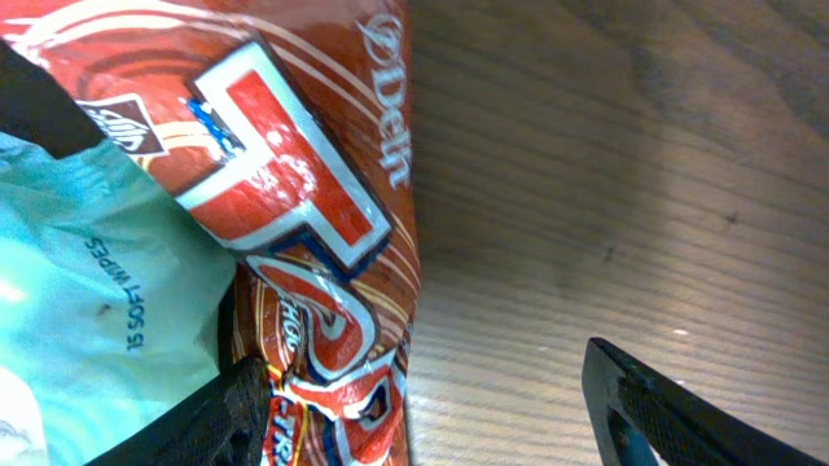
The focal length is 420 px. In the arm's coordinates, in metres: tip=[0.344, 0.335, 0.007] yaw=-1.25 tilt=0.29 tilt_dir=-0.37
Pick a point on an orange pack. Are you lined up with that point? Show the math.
Orange pack: pixel (246, 91)
Where the gripper would land: (408, 382)
Error right in the image ≈ -0.027 m
Error up in the image ≈ 0.061 m
Image right, in the arm's axes = (cos(yaw), sin(yaw)) = (cos(-1.25), sin(-1.25)) = (0.315, -0.949)
Image up, in the arm's axes = (-sin(yaw), cos(yaw)) = (0.949, 0.315)
Move = error right * image right + error up * image up = -0.027 * (0.315, -0.949) + 0.061 * (0.949, 0.315) = (0.049, 0.045) m
Goal = tip + move = (0.344, 0.335) + (0.049, 0.045) = (0.393, 0.380) m
Length of the move = sqrt(0.049^2 + 0.045^2) = 0.067 m
Lined up (within 0.02 m)? 0.067 >= 0.02, so no
